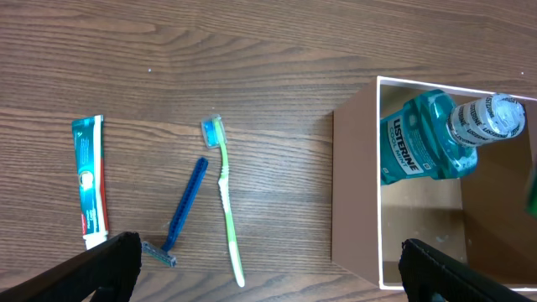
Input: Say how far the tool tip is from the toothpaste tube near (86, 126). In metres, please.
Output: The toothpaste tube near (86, 126) is 0.28 metres away.
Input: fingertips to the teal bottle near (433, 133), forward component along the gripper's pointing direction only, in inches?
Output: The teal bottle near (433, 133) is 5 inches ahead.
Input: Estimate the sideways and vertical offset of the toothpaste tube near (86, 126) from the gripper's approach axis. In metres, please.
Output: You'd move 0.19 metres left and 0.03 metres down.
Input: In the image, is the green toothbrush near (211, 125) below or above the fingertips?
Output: In the image, the green toothbrush near (211, 125) is above the fingertips.
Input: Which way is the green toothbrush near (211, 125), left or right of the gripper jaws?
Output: Looks like left.
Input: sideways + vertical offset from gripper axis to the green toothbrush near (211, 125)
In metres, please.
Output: Go 0.06 metres left and 0.04 metres down.
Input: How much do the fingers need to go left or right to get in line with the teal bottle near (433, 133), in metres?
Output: That's 0.13 metres right.
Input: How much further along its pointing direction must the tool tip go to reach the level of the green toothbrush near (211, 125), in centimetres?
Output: 22 centimetres in the pointing direction.
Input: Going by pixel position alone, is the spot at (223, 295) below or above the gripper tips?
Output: In the photo, the spot at (223, 295) is below the gripper tips.
